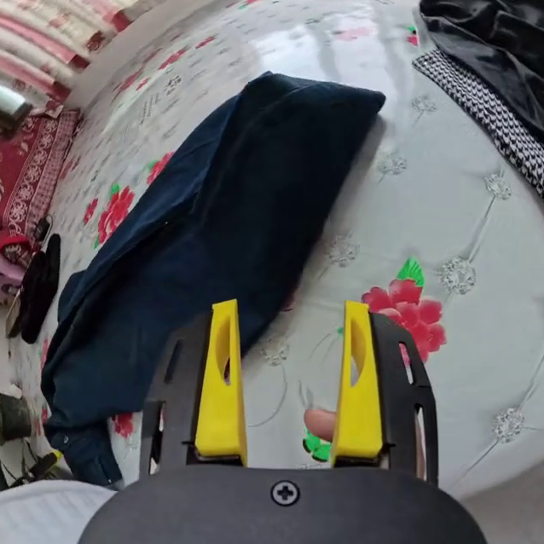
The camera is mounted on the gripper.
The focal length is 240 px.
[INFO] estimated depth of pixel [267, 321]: 0.286 m.
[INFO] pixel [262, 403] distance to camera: 0.263 m.
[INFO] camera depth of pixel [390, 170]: 0.279 m.
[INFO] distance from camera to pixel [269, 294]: 0.287 m.
